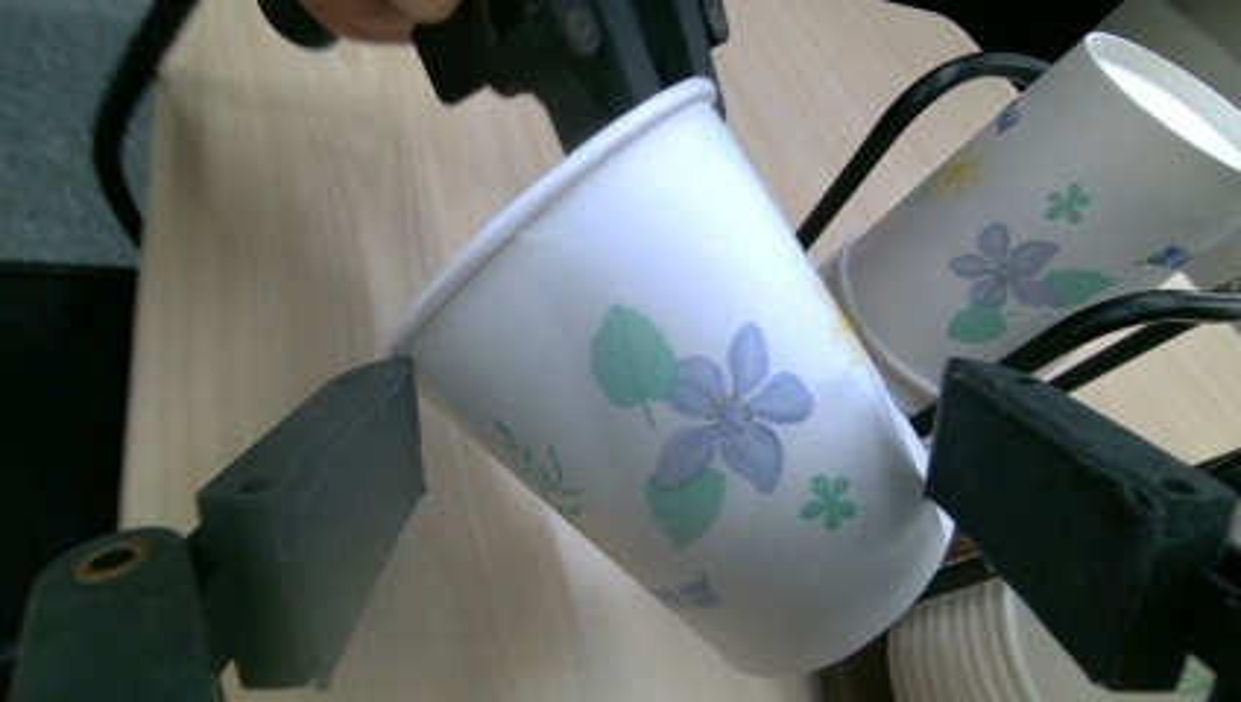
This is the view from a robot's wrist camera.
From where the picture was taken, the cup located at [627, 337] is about nine centimetres away.
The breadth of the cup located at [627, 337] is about six centimetres.
